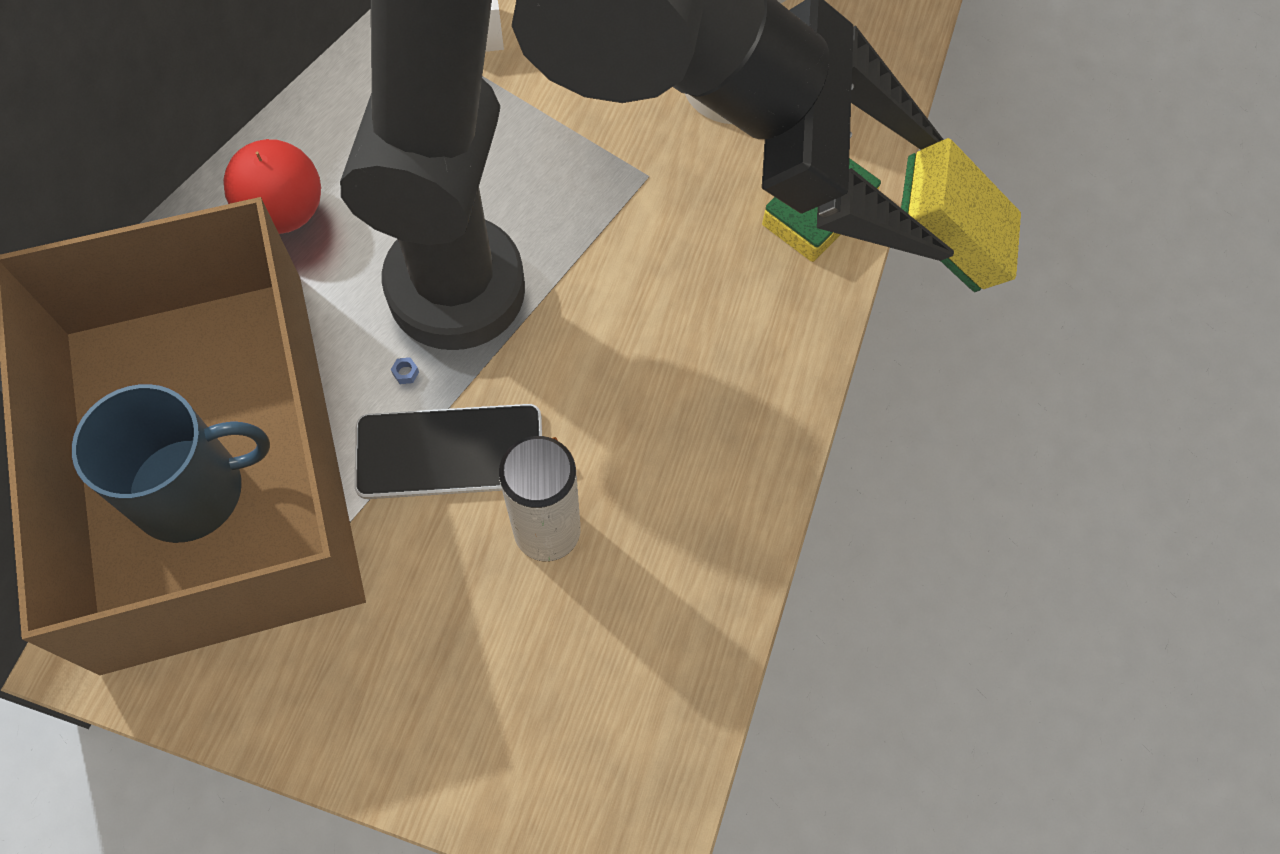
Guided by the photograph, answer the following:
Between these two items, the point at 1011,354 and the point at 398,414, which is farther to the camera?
the point at 1011,354

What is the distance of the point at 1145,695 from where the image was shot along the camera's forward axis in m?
1.718

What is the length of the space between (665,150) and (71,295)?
52.3cm

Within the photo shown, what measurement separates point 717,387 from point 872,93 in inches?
12.26

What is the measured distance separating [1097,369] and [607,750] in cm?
143.2

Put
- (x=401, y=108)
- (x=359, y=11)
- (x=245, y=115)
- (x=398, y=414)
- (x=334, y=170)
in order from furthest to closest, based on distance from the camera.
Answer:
1. (x=359, y=11)
2. (x=245, y=115)
3. (x=334, y=170)
4. (x=398, y=414)
5. (x=401, y=108)

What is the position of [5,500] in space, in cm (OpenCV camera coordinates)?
(-74.3, 8.6, 130.7)

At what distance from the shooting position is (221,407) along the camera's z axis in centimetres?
91.7

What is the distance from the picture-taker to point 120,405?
82.1cm

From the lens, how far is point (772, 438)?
922mm

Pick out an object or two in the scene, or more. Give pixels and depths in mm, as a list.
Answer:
- phone [438, 449]: 901 mm
- nut [402, 364]: 934 mm

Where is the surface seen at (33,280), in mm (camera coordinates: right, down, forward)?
(-470, -114, 865)

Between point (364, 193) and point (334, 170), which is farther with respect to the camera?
point (334, 170)

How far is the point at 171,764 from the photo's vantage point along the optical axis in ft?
5.389

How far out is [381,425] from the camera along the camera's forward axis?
35.75 inches

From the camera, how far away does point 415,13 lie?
0.616 metres

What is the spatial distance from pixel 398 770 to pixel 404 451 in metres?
0.247

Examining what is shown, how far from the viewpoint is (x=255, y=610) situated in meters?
0.801
